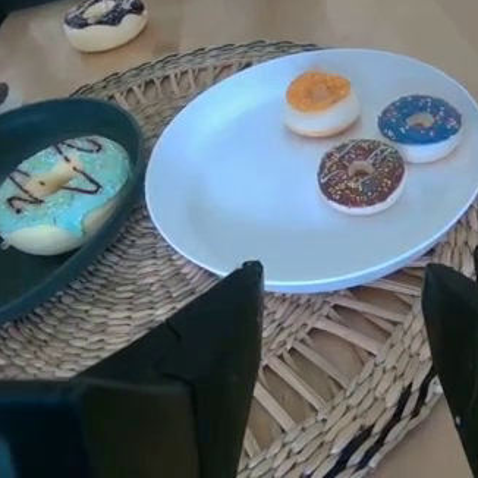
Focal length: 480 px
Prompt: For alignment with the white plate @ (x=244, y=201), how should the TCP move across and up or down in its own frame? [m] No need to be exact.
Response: left 0.05 m, then down 0.04 m

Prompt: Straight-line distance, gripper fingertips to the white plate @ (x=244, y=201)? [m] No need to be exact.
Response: ~0.18 m

